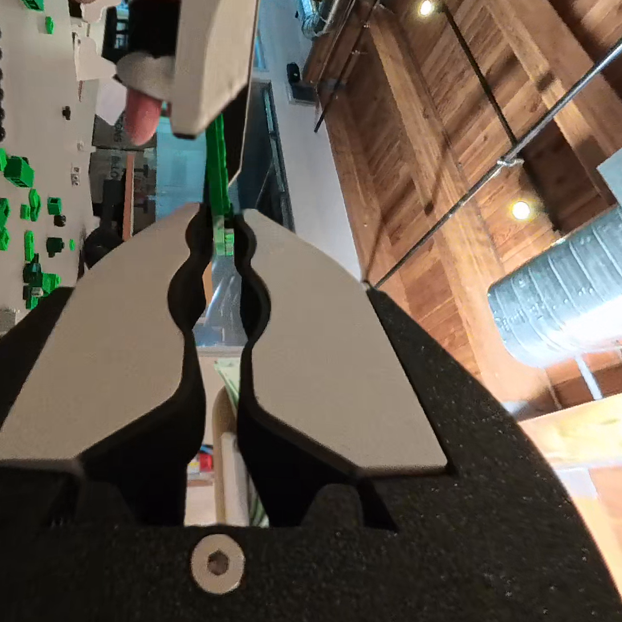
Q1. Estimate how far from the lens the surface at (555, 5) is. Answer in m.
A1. Maybe 3.209 m.

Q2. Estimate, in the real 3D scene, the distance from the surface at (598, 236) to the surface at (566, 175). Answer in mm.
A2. The distance is about 1365 mm.

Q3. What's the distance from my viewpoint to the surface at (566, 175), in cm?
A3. Depth: 322.5 cm.

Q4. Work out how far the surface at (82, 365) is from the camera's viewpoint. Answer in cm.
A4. 7.3 cm.

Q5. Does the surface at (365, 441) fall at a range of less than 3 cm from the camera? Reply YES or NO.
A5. NO

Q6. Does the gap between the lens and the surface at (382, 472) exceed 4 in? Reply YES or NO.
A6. NO

